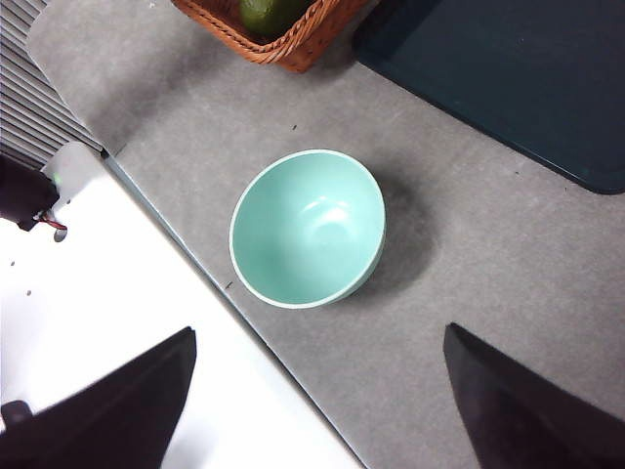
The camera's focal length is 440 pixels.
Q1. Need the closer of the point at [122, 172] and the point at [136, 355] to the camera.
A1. Depth-wise, of the point at [122, 172] and the point at [136, 355], the nearer is the point at [136, 355].

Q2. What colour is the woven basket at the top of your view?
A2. Orange-brown

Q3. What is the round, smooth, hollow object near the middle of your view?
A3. It is an empty bowl.

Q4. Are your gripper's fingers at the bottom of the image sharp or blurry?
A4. They look blurry and out of focus.

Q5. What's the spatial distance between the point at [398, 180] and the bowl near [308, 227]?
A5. The bowl near [308, 227] lies at a distance from the point at [398, 180] of about 8.4 cm.

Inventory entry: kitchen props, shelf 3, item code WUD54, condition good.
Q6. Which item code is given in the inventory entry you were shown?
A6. The item code is WUD54.

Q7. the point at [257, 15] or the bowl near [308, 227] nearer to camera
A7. Weighing the point at [257, 15] against the bowl near [308, 227] for camera distance, the nearer is the bowl near [308, 227].

